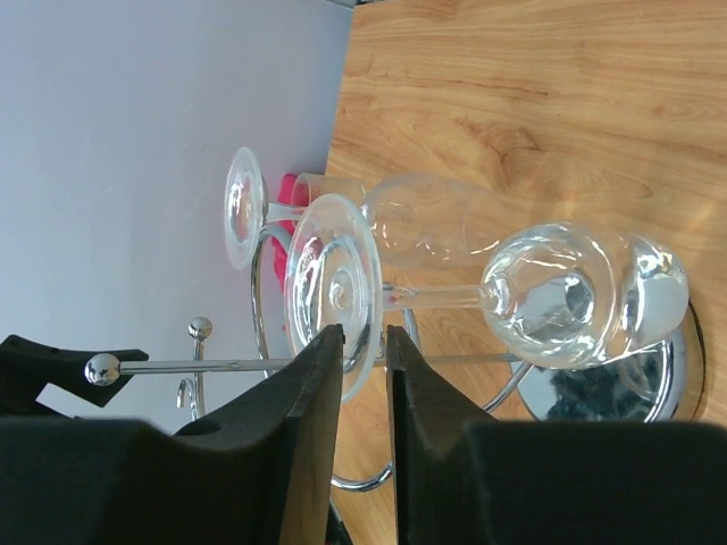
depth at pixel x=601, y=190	0.338 m.
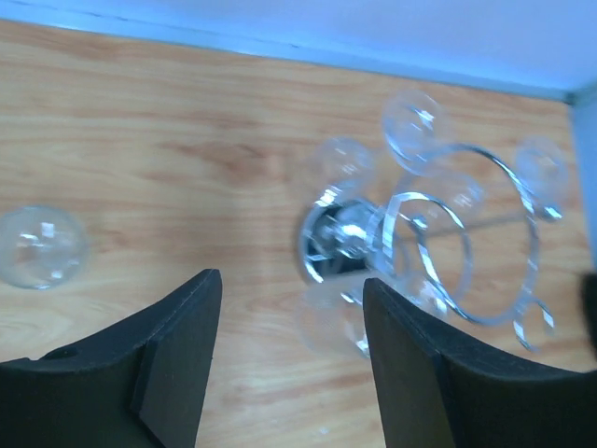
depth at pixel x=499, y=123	0.707 m.
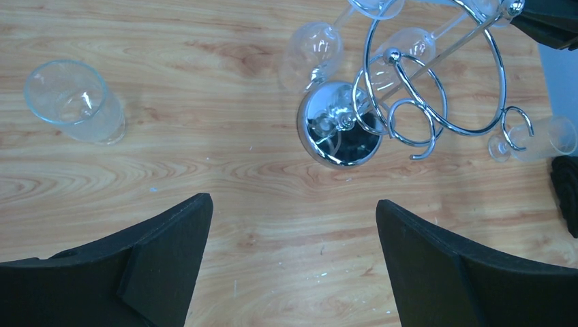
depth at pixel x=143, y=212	0.385 m.
